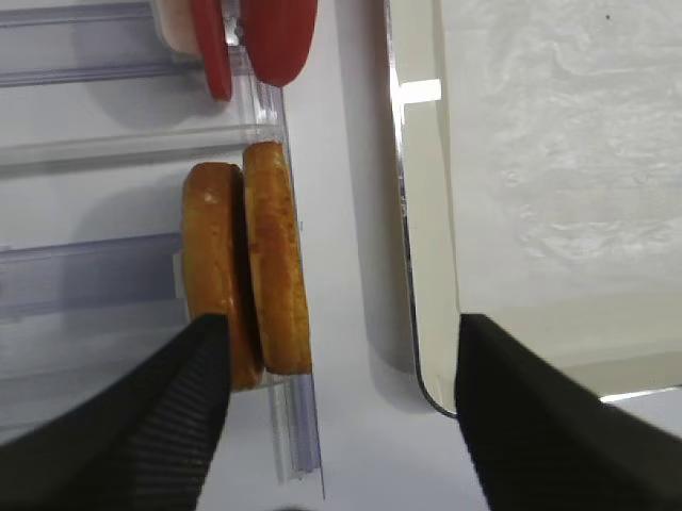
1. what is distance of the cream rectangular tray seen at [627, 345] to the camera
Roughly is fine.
Approx. 311 mm
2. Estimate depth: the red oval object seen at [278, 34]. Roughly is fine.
Approx. 208 mm
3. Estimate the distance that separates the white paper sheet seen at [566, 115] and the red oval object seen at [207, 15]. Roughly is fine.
Approx. 200 mm
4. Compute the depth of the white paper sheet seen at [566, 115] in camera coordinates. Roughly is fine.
Approx. 292 mm
